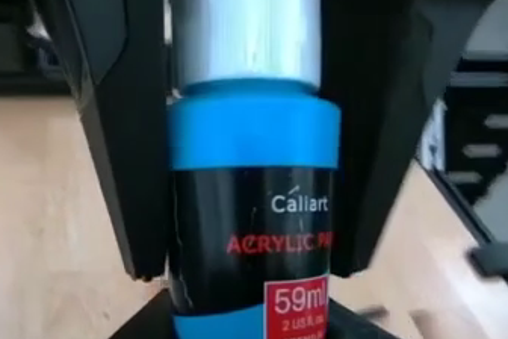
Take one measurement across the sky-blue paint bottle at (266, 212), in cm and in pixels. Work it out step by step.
True size: about 2.7 cm
Endpoints: (173, 214), (332, 212)
Size in pixels = sqrt((332 - 173)^2 + (214 - 212)^2) = 159 px
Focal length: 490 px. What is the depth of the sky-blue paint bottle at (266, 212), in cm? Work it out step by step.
Depth = focal length * true size / size in pixels = 490 * 2.7 / 159 = 8.3 cm
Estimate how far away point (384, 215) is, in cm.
9.7
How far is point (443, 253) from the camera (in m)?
0.366
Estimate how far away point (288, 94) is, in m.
0.079
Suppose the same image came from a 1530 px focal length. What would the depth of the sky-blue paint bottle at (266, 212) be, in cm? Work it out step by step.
Depth = focal length * true size / size in pixels = 1530 * 2.7 / 159 = 26.0 cm
